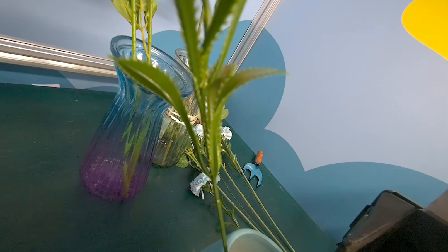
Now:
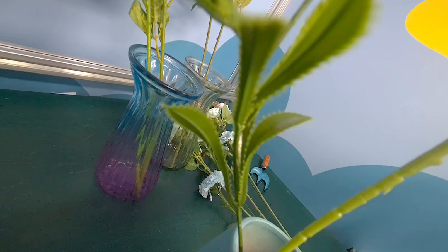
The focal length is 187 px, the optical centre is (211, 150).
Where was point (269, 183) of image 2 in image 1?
[262, 179]
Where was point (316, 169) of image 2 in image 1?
[309, 165]
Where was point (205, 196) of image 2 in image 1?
[197, 194]
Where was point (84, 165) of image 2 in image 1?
[68, 163]
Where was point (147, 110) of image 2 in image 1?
[133, 107]
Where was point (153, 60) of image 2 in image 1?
[140, 53]
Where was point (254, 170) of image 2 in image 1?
[247, 166]
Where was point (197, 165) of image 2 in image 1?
[189, 162]
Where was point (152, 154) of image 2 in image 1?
[141, 153]
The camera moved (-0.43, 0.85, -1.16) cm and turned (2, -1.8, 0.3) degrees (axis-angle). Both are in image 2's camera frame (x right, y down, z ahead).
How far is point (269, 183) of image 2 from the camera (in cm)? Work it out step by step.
Match in image 1: (262, 179)
Lens distortion: small
Corrected for the turn = (262, 179) rotated by (-2, 1.8, -0.3) degrees = (269, 186)
Parallax in y = 186 - 183 = 3 px, too small to triangulate
Depth ≈ 59.5 cm
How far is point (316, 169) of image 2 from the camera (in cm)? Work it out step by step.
Match in image 1: (309, 165)
Lens distortion: small
Corrected for the turn = (309, 165) rotated by (-2, 1.8, -0.3) degrees = (317, 171)
Parallax in y = 171 - 169 = 2 px, too small to triangulate
Depth ≈ 65.2 cm
